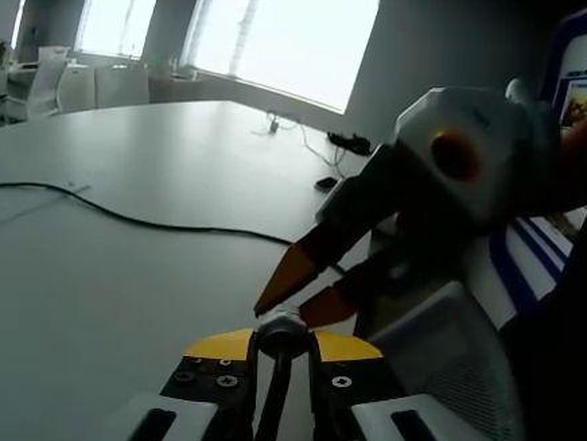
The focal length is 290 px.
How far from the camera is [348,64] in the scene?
2.09m

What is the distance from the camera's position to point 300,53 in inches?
86.10

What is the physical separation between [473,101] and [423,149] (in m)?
0.04

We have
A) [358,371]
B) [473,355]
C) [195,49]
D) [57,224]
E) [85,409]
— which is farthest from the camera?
[195,49]

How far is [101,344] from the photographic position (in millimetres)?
246

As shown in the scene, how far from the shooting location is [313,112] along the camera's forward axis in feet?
7.56

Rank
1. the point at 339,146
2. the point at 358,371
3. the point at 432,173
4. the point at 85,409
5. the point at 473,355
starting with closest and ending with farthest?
the point at 358,371, the point at 432,173, the point at 85,409, the point at 473,355, the point at 339,146

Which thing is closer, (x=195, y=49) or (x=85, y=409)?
(x=85, y=409)

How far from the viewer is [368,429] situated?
2.04 inches

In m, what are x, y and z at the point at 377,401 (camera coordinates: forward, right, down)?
(0.064, 0.023, 0.049)

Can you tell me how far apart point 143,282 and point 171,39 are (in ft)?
10.40

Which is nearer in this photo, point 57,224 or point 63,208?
point 57,224

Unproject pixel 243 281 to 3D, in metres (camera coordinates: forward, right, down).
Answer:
(0.428, -0.077, 0.094)

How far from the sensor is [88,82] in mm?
2458

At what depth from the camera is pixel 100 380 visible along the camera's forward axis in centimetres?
20.9

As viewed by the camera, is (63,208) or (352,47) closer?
(63,208)

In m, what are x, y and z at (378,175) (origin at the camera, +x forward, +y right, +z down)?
(0.171, 0.054, -0.027)

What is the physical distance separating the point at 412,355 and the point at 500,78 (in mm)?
2371

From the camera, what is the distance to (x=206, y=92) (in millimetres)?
2563

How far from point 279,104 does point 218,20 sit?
116.2 centimetres

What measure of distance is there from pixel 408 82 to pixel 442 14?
698 millimetres

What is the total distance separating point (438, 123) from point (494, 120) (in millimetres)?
29

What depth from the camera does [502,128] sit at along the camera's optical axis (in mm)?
101
